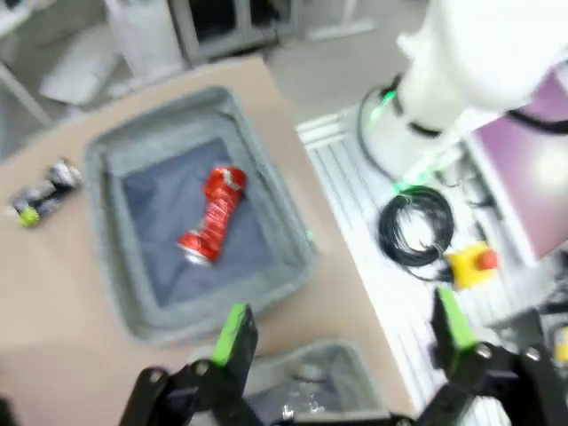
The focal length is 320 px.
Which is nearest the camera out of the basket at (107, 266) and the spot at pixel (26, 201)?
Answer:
The basket at (107, 266).
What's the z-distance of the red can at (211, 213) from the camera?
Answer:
Approx. 380 mm.
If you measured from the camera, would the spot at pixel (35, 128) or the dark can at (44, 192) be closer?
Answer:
The dark can at (44, 192).
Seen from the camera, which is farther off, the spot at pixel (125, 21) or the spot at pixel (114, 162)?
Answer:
The spot at pixel (125, 21).
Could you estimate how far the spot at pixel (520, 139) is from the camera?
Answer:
Approx. 562 mm.
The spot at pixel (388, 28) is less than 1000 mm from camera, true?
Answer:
No.
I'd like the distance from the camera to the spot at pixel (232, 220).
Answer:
Approx. 421 mm.
